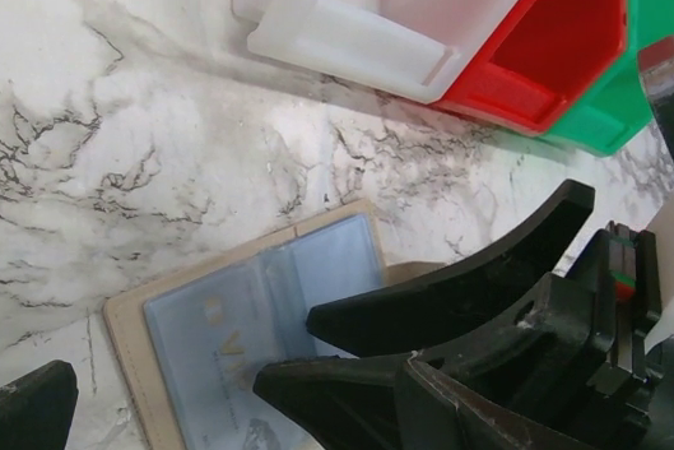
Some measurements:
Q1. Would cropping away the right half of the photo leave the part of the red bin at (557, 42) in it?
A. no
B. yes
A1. A.

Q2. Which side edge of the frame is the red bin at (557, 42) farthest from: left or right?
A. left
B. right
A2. A.

